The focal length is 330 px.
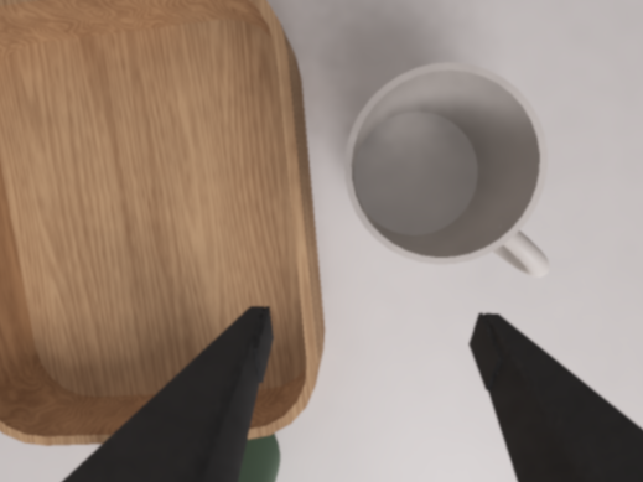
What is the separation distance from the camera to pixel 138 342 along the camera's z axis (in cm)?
24.8

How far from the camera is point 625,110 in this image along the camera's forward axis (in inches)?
7.52

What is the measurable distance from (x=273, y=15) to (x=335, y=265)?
149mm

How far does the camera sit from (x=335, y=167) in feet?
0.709

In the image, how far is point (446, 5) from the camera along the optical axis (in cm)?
19.3

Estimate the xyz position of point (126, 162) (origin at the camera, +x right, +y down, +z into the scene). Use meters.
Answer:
(-0.131, -0.053, 0.228)

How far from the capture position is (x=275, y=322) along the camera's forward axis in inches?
9.21

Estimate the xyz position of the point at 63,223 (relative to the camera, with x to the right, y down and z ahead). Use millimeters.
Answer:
(-179, -13, 240)

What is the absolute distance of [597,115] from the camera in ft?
0.634

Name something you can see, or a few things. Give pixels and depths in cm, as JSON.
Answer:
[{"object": "tray", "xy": [123, 197], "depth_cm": 23.2}, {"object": "mug", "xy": [449, 167], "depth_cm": 20.4}]

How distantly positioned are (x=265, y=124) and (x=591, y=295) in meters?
0.239

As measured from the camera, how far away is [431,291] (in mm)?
221

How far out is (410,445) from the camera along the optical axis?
0.240m

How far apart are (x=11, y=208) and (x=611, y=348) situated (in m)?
0.420
